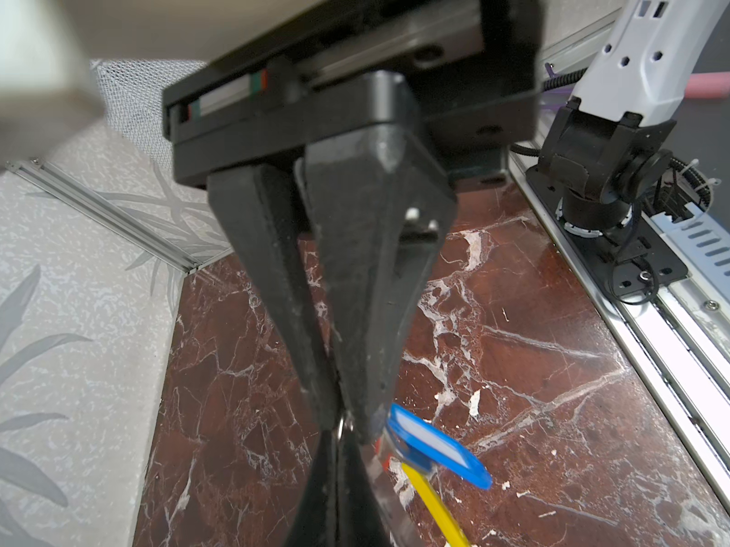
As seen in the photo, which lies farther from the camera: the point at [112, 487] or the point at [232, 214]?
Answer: The point at [112, 487] sits farther back.
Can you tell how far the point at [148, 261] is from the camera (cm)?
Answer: Close to 68.2 centimetres.
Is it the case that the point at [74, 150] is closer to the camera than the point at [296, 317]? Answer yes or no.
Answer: No
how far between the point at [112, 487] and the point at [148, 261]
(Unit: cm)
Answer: That's roughly 42.5 centimetres.
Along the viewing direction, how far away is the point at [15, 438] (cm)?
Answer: Somewhere near 39.5 centimetres.
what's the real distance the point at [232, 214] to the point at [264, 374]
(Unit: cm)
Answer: 46.5 centimetres or so.
